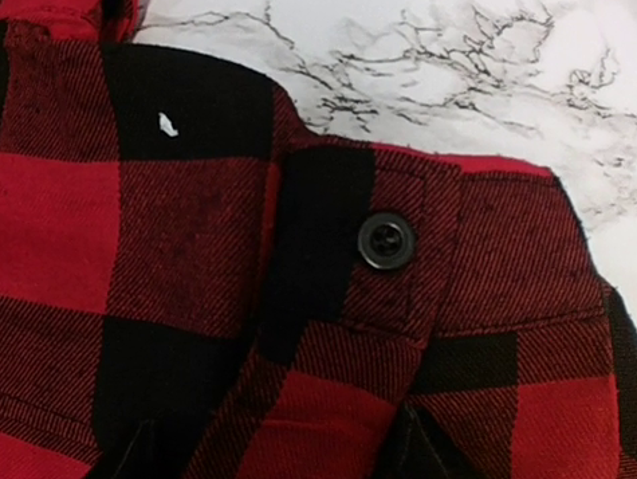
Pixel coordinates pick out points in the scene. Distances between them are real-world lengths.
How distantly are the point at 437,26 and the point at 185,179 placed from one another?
0.289ft

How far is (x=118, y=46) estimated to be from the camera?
9.9cm

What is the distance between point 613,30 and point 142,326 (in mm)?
178

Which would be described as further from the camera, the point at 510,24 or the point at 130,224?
the point at 510,24

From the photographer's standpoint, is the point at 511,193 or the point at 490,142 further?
the point at 490,142

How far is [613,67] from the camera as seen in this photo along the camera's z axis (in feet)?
0.423

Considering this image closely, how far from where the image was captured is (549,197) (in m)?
0.099

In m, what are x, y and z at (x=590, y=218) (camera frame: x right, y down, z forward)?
(0.078, -0.005, 0.117)

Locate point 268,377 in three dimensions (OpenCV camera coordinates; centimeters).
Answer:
(-1.0, 2.8, 9.0)

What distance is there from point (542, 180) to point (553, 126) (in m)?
0.033

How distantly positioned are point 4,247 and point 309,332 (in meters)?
0.076

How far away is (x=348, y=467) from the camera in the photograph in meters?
0.088

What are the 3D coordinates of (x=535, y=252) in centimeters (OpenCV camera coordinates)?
(4.8, 0.3, 9.4)

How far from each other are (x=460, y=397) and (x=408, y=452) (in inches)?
0.61

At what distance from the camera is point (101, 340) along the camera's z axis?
0.307 feet

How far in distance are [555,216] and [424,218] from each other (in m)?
0.032

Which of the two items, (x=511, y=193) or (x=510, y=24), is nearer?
(x=511, y=193)

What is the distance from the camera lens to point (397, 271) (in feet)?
0.305

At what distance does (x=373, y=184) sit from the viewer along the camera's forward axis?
96 mm

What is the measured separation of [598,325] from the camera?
0.287 feet

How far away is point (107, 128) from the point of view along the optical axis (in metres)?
0.099
